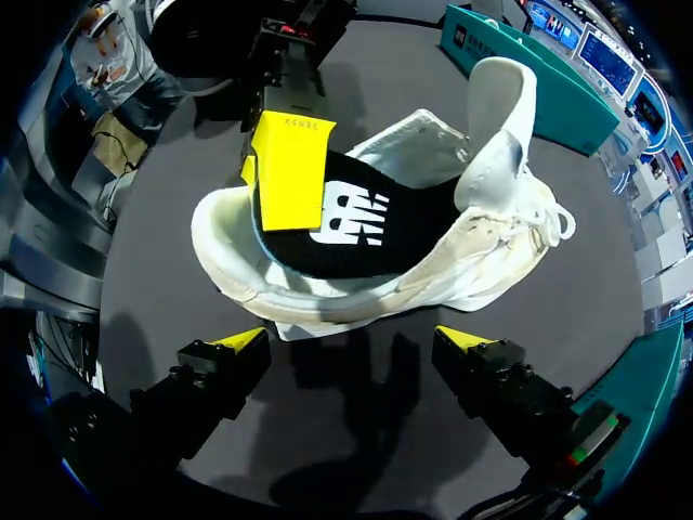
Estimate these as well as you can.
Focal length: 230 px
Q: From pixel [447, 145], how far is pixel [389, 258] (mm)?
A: Approx. 67 millimeters
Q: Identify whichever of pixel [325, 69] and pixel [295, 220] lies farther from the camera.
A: Pixel [325, 69]
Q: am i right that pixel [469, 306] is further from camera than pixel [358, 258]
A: Yep
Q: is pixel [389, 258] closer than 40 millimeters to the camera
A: Nope
